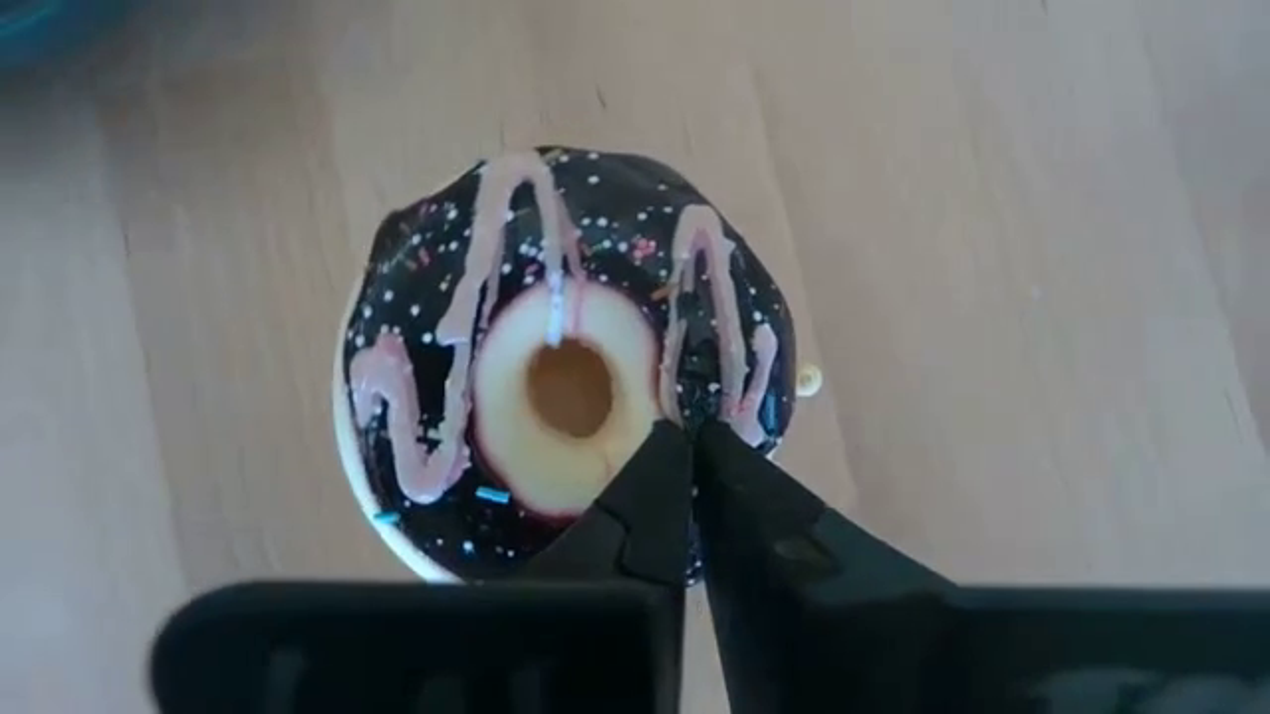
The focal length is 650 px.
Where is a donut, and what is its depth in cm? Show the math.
Pixel: (566, 316)
Endpoints: (340, 444), (748, 249)
Size in pixels = sqrt((748 - 340)**2 + (444 - 249)**2) = 452 px
Real size ~ 7.9 cm
Distance from the camera = focal length * real size / size in pixels = 650 * 7.9 / 452 = 11.4 cm
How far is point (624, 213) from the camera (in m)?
0.107
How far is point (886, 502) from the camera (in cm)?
13.6
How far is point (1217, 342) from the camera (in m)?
0.143
